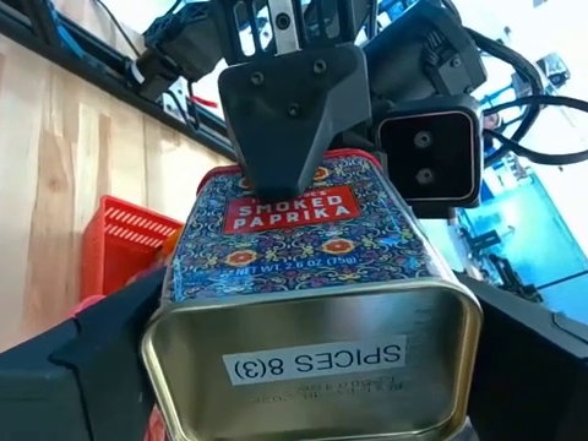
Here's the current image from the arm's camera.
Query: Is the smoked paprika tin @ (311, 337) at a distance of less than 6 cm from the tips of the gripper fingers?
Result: yes
